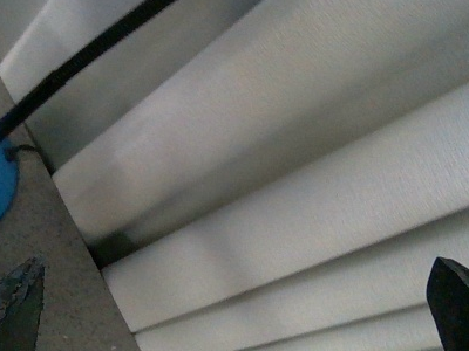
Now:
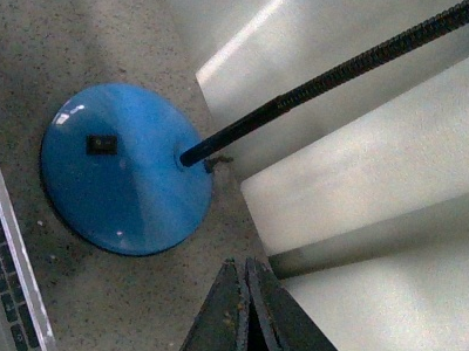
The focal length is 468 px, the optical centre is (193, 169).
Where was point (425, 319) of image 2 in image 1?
[216, 270]
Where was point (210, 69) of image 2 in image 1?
[9, 60]
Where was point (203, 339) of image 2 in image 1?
on the gripper
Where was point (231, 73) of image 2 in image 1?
[28, 61]
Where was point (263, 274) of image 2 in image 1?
on the gripper
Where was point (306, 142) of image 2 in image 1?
[107, 123]
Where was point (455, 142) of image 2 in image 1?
[215, 102]
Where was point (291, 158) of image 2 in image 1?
[94, 140]
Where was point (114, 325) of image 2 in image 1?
out of view
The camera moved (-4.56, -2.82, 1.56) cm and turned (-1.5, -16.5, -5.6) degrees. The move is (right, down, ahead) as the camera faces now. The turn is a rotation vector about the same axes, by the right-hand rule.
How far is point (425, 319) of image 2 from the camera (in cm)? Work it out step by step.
Match in image 1: (216, 270)
Lens distortion: small
Corrected for the turn = (216, 270) rotated by (1.5, 16.5, 5.6) degrees = (346, 271)
Parallax in x = 346 − 425 = -79 px
Pixels from centre = 346 − 193 = 153 px
Depth = (focal length × move right − pixels from centre × move ahead) ÷ parallax = (468 × (-4.56) − 153 × 1.56) ÷ (-79) = (-2134.08 − 238.68) ÷ (-79) = -2372.76 ÷ (-79) = 30.0 cm
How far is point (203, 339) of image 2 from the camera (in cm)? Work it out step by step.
Match in image 1: it moves with the camera, so can't triangulate
Estimated depth ≈ 7.3 cm
